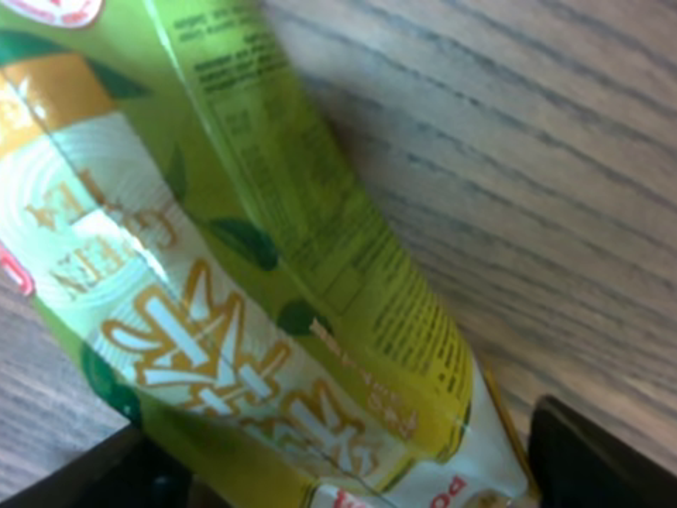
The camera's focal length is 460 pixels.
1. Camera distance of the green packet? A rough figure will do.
58 mm from the camera.
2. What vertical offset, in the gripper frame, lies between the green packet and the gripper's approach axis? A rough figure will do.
The green packet is 59 mm up.
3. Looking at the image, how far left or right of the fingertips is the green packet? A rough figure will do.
Probably 30 mm to the left.
